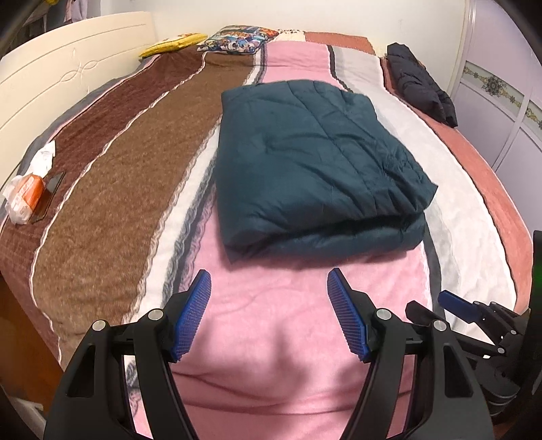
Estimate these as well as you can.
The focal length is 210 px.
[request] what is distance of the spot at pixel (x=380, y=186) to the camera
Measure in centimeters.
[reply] Maybe 18.1 centimeters.
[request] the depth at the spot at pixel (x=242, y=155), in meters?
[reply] Approximately 0.208 meters.
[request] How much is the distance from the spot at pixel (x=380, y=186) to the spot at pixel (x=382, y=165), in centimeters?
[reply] ~3.8 centimeters
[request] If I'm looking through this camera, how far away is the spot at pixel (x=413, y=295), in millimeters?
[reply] The camera is 219 millimeters from the spot at pixel (x=413, y=295).
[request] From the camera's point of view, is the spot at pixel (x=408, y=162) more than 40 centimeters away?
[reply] No.
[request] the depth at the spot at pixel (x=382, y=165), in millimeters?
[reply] Close to 200 millimeters.
